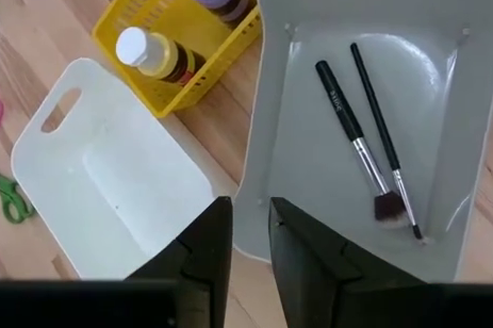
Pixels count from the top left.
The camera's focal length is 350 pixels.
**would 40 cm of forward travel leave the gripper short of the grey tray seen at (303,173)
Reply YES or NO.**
NO

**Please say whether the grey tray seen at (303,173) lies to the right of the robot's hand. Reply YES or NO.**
YES

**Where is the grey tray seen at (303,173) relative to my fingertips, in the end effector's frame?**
right: 6.1 cm, down: 6.3 cm, forward: 17.2 cm

